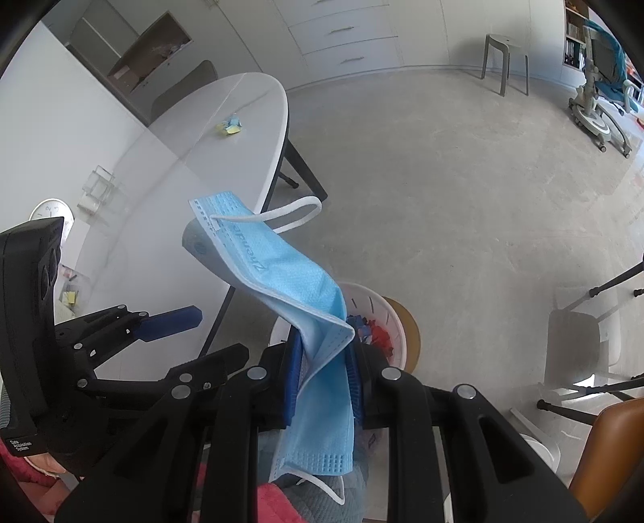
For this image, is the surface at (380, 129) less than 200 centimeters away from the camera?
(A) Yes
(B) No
A
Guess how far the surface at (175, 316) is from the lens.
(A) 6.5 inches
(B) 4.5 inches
A
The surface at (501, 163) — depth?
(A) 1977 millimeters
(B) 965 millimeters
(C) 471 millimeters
B
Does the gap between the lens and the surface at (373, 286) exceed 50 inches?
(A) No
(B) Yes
A
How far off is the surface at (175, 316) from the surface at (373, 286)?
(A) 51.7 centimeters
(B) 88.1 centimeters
B
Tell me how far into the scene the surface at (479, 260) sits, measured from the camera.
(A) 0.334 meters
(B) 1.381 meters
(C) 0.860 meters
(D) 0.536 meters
C
